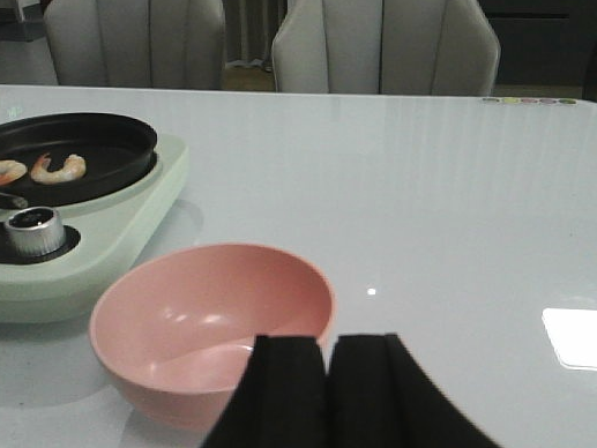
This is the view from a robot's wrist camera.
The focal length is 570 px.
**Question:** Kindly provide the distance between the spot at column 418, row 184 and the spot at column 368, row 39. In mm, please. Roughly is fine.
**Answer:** 777

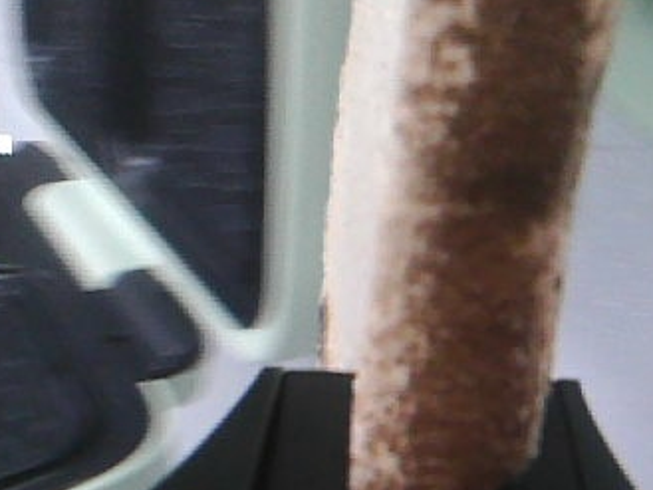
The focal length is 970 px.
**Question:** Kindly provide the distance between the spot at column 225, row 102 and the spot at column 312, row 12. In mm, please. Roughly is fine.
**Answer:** 44

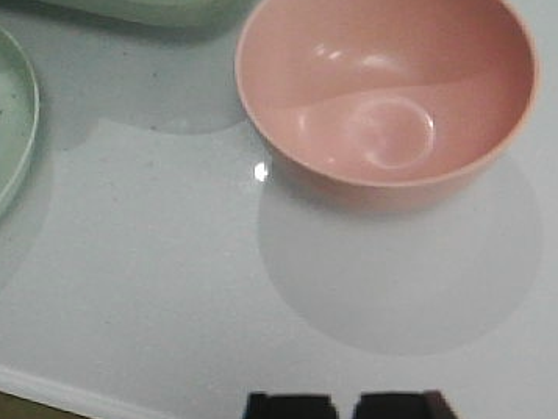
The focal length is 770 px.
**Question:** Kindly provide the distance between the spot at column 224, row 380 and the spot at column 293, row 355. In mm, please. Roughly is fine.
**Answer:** 32

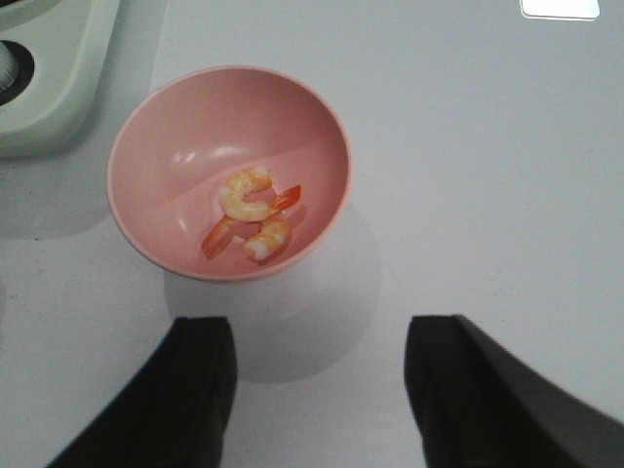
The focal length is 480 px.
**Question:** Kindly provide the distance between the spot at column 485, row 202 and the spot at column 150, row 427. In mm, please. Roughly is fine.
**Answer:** 290

